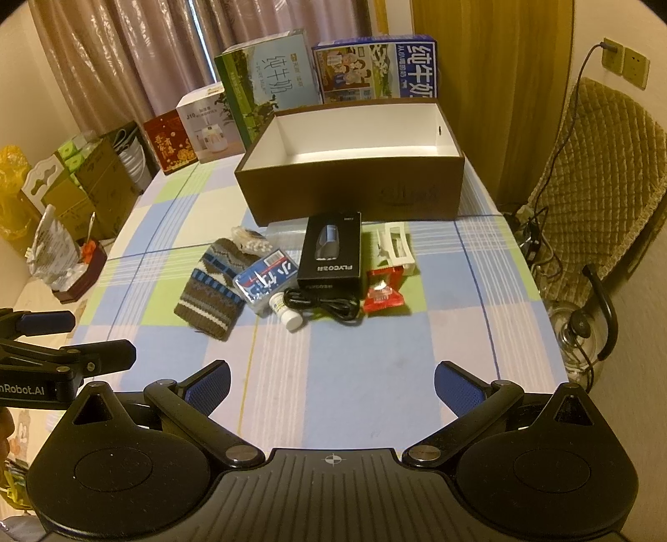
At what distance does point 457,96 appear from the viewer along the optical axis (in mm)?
692

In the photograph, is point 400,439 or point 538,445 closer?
point 538,445

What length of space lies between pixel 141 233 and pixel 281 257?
409 mm

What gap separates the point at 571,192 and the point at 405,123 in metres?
0.547

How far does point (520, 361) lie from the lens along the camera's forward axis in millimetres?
313

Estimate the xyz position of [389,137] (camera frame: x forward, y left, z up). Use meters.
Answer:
(0.600, -0.122, 0.320)

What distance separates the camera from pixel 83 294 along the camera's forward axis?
3.128ft

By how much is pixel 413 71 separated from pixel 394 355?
0.621 metres

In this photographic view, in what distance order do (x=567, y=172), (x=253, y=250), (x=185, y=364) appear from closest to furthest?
(x=185, y=364) → (x=253, y=250) → (x=567, y=172)

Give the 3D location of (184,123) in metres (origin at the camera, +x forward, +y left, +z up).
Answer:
(0.629, 0.365, 0.407)

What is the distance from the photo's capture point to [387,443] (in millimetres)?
292

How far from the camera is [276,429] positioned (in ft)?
1.042

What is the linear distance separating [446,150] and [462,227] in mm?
151

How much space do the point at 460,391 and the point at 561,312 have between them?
0.555 meters

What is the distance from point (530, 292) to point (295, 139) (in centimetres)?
55.2

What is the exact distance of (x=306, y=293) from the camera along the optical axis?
0.390m

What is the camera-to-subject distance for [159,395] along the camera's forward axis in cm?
7.6

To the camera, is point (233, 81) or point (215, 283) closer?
point (215, 283)

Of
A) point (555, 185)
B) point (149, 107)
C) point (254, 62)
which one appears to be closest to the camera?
point (254, 62)

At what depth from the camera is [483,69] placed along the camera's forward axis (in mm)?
613

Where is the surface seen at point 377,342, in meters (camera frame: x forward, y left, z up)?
(0.365, -0.054, -0.064)

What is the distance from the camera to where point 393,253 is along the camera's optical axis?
41.2 cm

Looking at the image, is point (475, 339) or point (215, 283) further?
point (215, 283)
